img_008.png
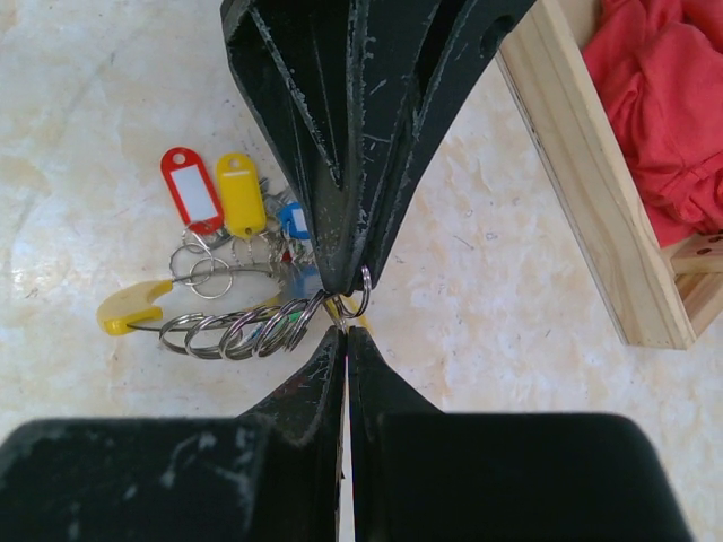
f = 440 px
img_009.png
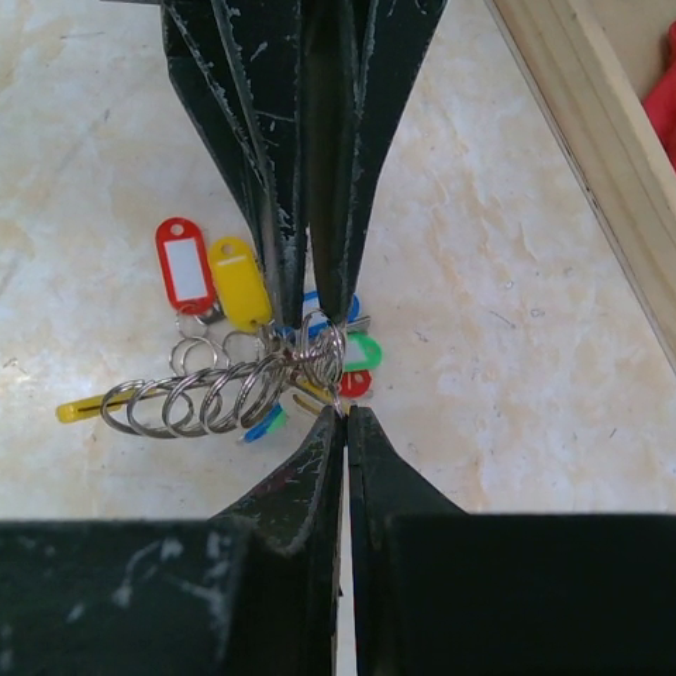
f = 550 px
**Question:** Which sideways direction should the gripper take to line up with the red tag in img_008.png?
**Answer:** left

